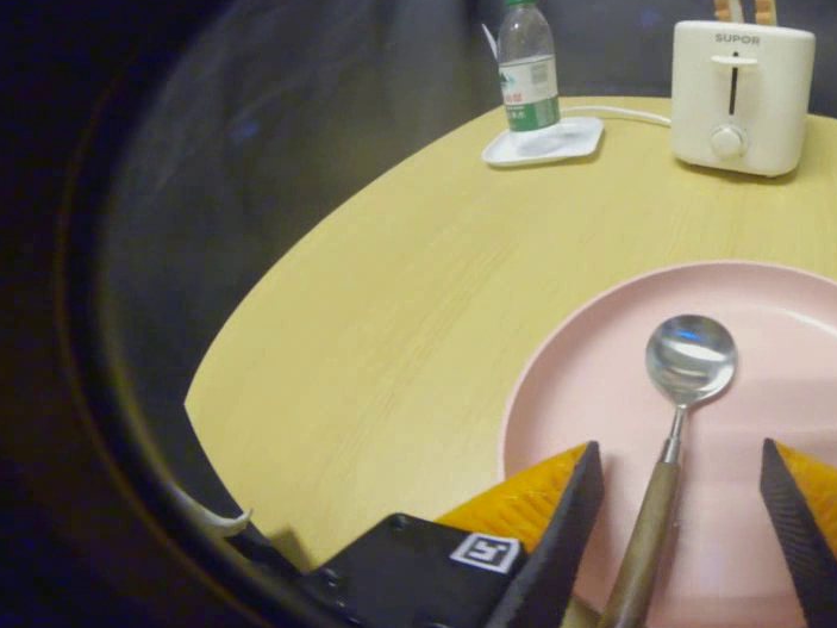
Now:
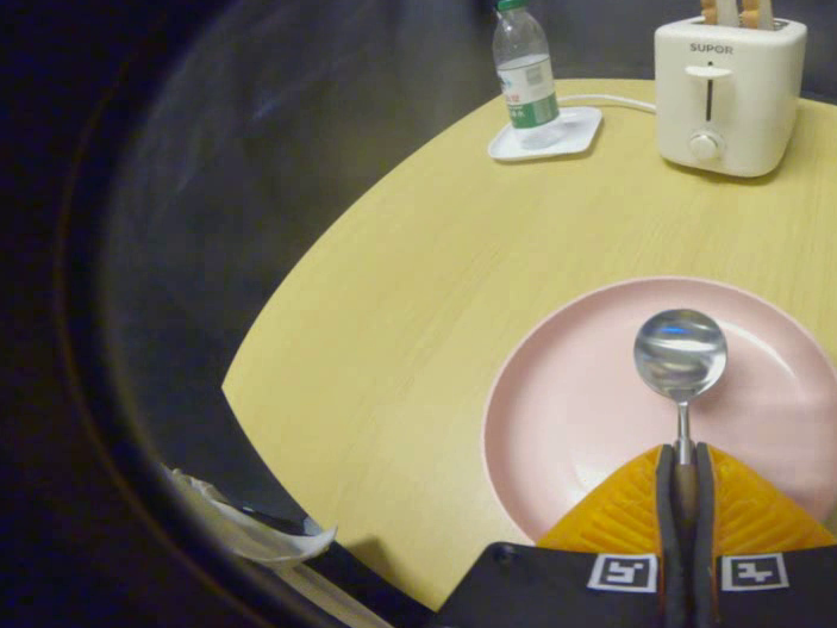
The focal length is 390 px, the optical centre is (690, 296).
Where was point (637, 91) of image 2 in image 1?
[635, 104]
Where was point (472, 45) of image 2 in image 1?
[462, 58]
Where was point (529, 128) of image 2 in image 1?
[528, 131]
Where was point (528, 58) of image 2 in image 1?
[533, 56]
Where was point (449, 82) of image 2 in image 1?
[438, 94]
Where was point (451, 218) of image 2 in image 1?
[445, 221]
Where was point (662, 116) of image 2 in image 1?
[678, 114]
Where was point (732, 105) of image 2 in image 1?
[757, 97]
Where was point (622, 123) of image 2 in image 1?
[624, 132]
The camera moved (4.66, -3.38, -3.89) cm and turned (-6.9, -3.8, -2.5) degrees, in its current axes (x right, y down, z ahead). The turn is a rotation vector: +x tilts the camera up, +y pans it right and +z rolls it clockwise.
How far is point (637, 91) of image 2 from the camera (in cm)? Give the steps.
Match in image 1: (635, 104)
Lens distortion: too large to triangulate
Depth ≈ 53.9 cm
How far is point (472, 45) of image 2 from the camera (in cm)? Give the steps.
Match in image 1: (462, 58)
Lens distortion: too large to triangulate
Depth ≈ 56.1 cm
